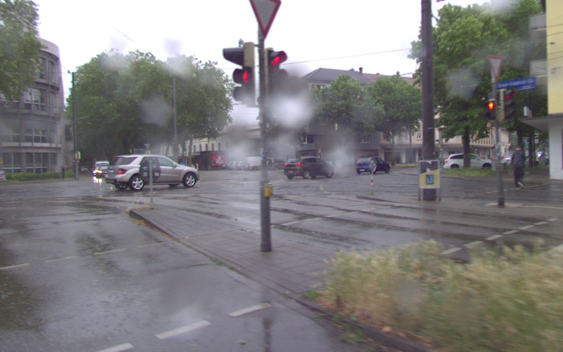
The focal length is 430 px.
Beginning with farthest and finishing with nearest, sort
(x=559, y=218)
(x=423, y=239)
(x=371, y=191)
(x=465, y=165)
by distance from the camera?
(x=465, y=165)
(x=371, y=191)
(x=423, y=239)
(x=559, y=218)

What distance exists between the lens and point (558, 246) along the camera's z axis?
2210 centimetres

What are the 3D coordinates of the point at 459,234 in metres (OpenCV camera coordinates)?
(3.38, 1.08, 7.98)

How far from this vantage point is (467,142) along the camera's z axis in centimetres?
3287

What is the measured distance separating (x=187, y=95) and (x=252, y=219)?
199ft

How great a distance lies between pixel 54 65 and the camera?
193ft

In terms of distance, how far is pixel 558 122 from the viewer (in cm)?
2197

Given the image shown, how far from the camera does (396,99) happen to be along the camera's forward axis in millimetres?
67317

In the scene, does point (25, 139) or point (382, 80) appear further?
point (382, 80)

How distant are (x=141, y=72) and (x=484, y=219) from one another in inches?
2556

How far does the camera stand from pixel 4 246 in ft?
26.7

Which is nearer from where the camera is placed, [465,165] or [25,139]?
[465,165]

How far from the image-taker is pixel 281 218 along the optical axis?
10.8 m

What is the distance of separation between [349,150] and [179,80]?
29686 millimetres

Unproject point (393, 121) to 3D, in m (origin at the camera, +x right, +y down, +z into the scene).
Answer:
(18.90, -8.89, 70.72)

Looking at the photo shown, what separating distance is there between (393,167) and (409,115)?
31.2 ft

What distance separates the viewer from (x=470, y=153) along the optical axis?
3266 centimetres

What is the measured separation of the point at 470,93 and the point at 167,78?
1859 inches

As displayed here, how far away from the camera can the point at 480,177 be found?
28.2m

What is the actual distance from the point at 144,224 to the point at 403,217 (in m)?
6.04

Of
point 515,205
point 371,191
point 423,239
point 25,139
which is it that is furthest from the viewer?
point 25,139

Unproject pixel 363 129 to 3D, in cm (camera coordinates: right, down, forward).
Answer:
(1275, -699, 6591)

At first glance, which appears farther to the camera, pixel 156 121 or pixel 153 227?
pixel 156 121
